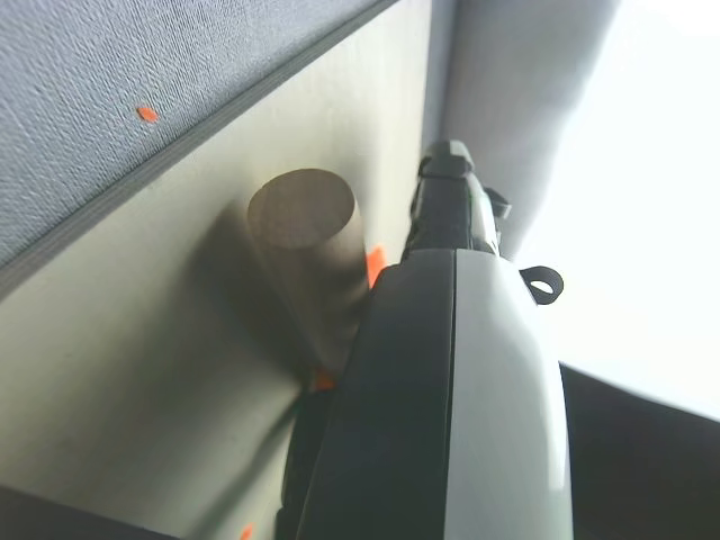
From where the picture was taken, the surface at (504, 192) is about 0.34m away.
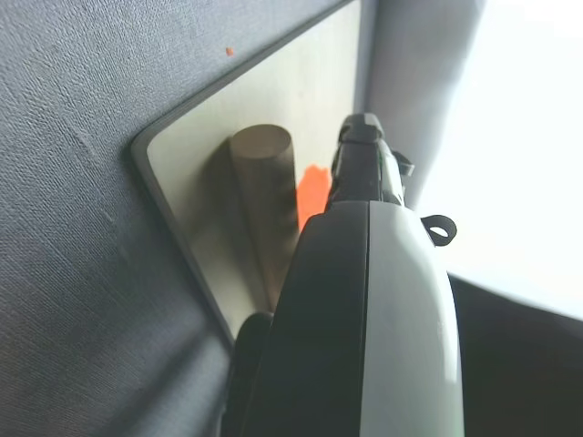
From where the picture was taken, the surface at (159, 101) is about 0.09m away.
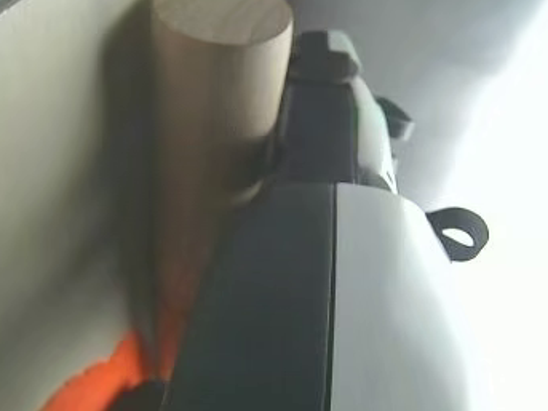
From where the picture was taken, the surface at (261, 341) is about 0.06m away.
